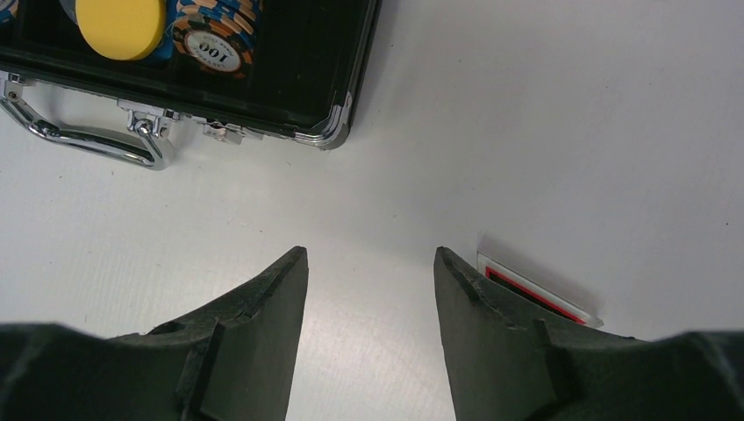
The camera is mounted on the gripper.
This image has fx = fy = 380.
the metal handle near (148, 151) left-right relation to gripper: left
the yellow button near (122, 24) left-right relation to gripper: left
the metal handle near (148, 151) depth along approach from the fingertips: 7.2 cm
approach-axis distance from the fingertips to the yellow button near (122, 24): 11.9 cm
